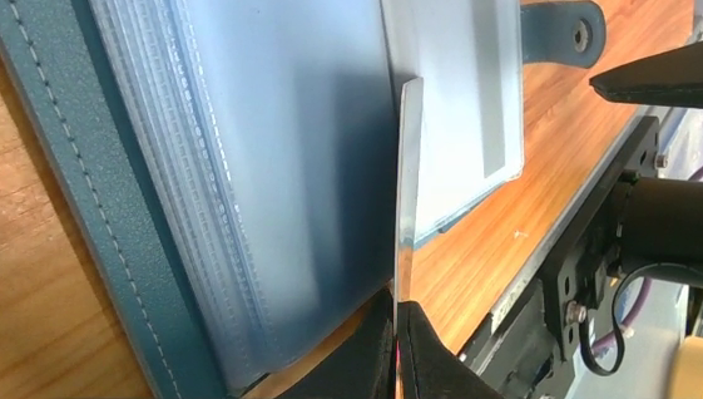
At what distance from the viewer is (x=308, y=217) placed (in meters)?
0.12

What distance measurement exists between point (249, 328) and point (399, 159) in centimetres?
5.6

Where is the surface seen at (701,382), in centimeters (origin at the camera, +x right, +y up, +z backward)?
(42.7, -22.2, -60.5)

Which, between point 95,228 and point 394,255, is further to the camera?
point 394,255

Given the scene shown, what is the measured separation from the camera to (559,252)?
27.0 centimetres

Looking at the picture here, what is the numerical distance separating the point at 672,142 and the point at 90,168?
46.8 cm

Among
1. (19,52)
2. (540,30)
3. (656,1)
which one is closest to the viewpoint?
(19,52)

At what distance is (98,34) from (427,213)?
3.94 inches

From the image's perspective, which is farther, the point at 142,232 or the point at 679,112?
the point at 679,112

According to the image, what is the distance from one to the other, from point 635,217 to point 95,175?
0.964 feet

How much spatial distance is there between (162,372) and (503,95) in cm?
13.2

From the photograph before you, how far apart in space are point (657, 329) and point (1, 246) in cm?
58.8

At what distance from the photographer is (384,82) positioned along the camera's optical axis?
0.455 ft

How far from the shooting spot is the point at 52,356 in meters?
0.10

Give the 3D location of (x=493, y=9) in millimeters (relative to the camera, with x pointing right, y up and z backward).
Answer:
(44, 58, -167)

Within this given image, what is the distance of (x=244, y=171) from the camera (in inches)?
4.41

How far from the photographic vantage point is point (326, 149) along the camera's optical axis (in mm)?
127

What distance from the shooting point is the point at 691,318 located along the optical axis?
687 mm

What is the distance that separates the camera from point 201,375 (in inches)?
4.61

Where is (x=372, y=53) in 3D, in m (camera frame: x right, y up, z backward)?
(0.006, 0.035, -0.134)

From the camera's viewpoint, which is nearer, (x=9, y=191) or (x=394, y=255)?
(x=9, y=191)

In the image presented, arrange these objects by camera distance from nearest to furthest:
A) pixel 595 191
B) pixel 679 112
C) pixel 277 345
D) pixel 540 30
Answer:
pixel 277 345
pixel 540 30
pixel 595 191
pixel 679 112

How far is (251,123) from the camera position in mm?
111
